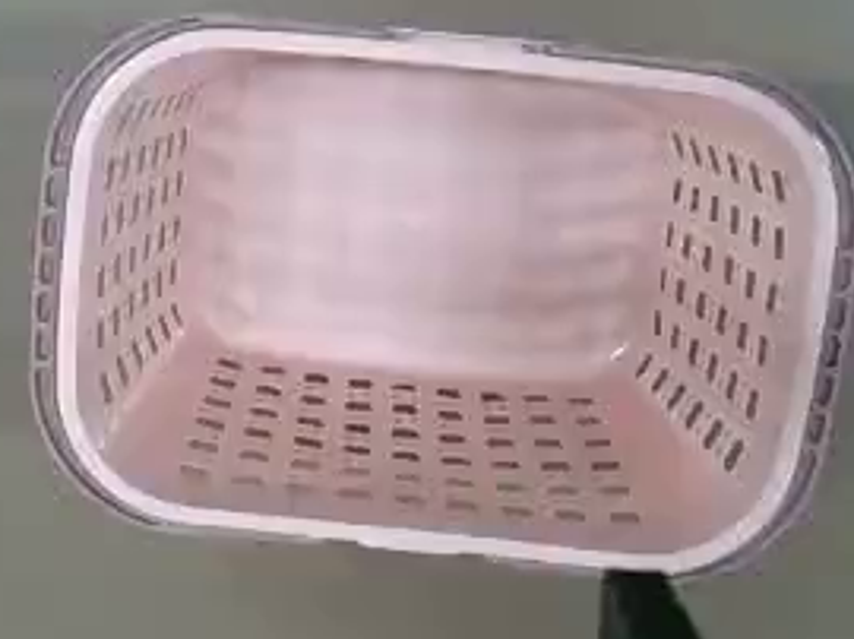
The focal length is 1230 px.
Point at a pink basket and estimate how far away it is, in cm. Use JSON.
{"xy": [507, 298], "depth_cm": 62.7}
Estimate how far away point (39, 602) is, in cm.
67.1
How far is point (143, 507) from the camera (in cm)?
47.8
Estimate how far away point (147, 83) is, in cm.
46.8
